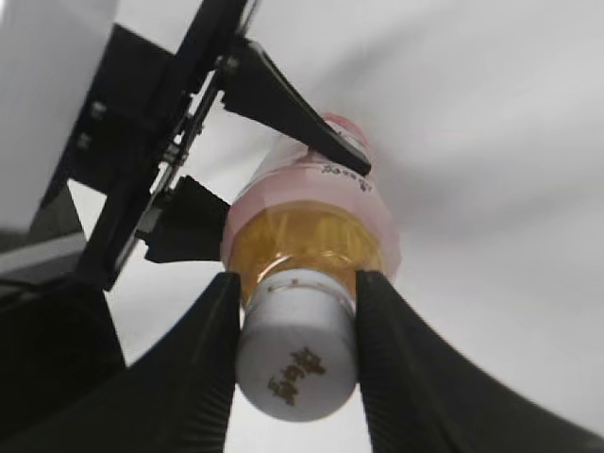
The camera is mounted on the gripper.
What's the camera's distance to the white cap near (297, 354)?
A. 0.102 metres B. 0.205 metres
Answer: A
Say the depth of pixel (436, 37).
A. 0.334 metres B. 0.217 metres
Answer: A
Please tell me the depth of pixel (445, 142) as seen from the camera.
A. 0.641 metres B. 0.318 metres C. 1.291 metres D. 0.158 metres
Answer: B
the camera and pixel (268, 285) less than 0.06 metres apart?
A. Yes B. No
Answer: B
What is the true 3D distance from the white cap near (297, 354) to pixel (323, 101)?
A. 0.527 metres B. 0.139 metres C. 0.271 metres D. 0.071 metres
Answer: C
What's the camera-distance offset of pixel (323, 101) beyond pixel (124, 138)?
A. 0.068 metres B. 0.175 metres C. 0.109 metres
Answer: B
What depth would a depth sensor at the camera report for pixel (348, 361)?
A. 0.023 metres B. 0.048 metres C. 0.103 metres D. 0.011 metres
Answer: C
